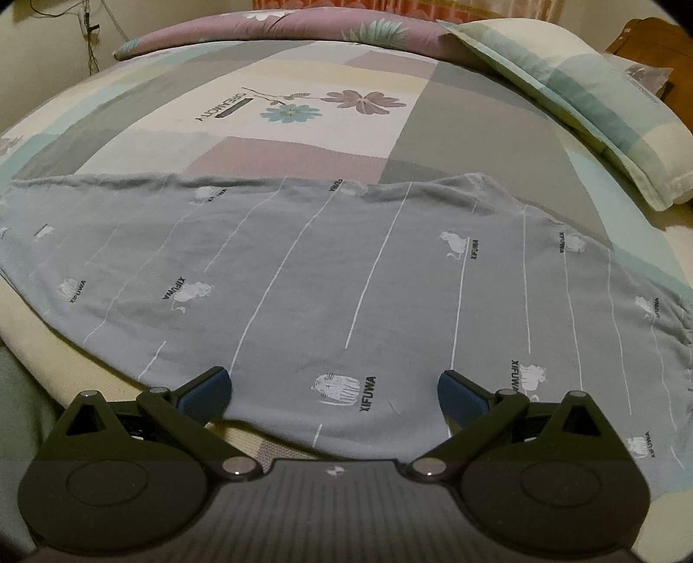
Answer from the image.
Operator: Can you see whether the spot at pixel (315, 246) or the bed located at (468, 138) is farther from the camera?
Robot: Comparing the bed located at (468, 138) and the spot at pixel (315, 246), the more distant object is the bed located at (468, 138).
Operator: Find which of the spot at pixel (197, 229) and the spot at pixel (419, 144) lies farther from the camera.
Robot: Given the spot at pixel (197, 229) and the spot at pixel (419, 144), the farther one from the lens is the spot at pixel (419, 144).
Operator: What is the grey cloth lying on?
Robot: A bed with a patchwork-patterned sheet
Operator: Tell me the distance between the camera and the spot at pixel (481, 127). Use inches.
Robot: Looking through the camera, the spot at pixel (481, 127) is about 13.9 inches away.
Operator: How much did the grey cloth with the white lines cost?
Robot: Can't tell from the photo
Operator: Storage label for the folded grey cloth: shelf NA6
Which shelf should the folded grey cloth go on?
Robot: Shelf NA6
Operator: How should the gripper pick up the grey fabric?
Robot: Pinch a fold or edge, then lift gently
